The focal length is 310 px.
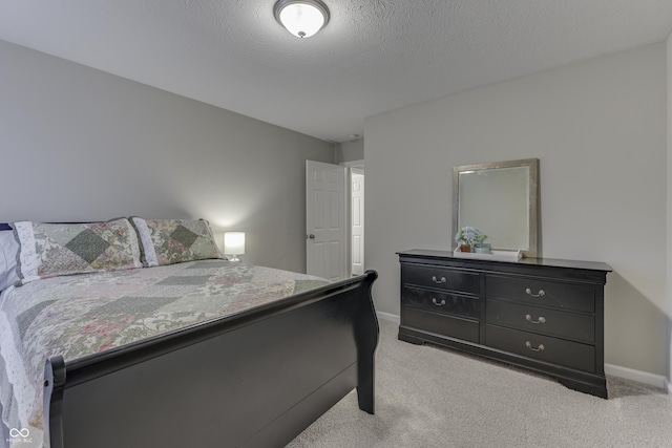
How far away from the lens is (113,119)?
261 centimetres

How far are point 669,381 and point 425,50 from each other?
2.76 m

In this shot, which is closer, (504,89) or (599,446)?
(599,446)

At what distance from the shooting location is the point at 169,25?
1.91 metres

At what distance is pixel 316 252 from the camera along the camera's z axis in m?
4.44

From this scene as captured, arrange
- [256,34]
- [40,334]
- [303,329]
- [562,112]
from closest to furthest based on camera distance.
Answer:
[40,334] → [303,329] → [256,34] → [562,112]

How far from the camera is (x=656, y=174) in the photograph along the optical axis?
2.10 metres

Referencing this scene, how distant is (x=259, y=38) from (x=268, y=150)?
1.91 meters

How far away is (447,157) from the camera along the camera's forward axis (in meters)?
3.02

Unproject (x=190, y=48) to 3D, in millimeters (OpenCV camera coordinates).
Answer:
(-1028, -1240, 2164)

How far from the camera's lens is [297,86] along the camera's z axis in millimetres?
2773

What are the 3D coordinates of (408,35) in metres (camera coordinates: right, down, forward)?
(0.48, -1.24, 2.01)

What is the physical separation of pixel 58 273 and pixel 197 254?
89 cm

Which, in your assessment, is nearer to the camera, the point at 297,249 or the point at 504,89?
the point at 504,89

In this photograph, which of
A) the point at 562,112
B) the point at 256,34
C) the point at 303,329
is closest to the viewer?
the point at 303,329

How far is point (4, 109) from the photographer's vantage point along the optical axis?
2.12 metres

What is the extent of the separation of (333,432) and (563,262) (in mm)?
1980

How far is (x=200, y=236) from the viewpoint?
2674 mm

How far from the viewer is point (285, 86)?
278 cm

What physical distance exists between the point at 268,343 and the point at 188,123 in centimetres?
268

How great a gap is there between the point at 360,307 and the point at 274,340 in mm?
656

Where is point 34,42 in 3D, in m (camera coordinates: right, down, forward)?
(-2.10, -1.26, 2.12)
